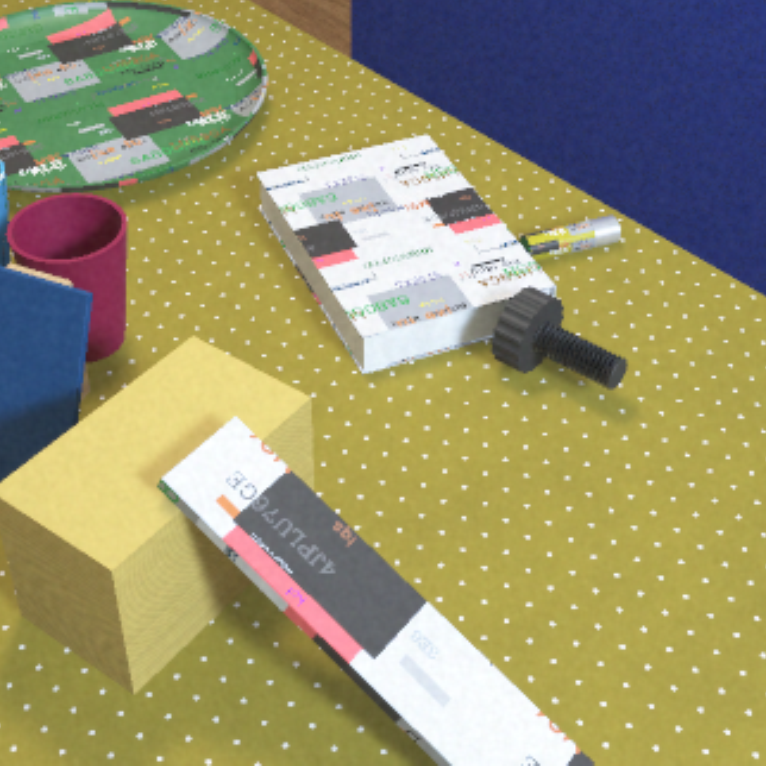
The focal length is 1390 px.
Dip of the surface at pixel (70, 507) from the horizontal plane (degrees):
0
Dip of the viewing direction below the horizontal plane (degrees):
42
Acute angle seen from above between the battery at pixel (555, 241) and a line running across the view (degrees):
21
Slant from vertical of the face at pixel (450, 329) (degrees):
1
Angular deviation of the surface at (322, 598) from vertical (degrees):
65
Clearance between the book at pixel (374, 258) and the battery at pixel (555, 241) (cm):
1.2
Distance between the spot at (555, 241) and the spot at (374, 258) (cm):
12.2
